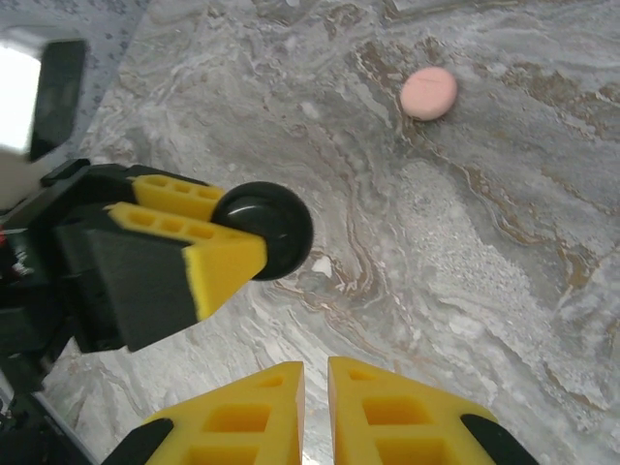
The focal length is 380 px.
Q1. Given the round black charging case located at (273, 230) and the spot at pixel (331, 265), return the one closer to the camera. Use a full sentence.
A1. Of the round black charging case located at (273, 230) and the spot at pixel (331, 265), the lower depth value goes to the round black charging case located at (273, 230).

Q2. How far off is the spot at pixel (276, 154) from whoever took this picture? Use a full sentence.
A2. From the lens, the spot at pixel (276, 154) is about 422 mm away.

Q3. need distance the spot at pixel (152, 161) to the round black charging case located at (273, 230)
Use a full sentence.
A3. The distance from the spot at pixel (152, 161) to the round black charging case located at (273, 230) is 438 mm.

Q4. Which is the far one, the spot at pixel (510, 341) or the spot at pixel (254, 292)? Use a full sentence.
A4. Comparing how far the spot at pixel (510, 341) and the spot at pixel (254, 292) are from the camera, the farther is the spot at pixel (254, 292).

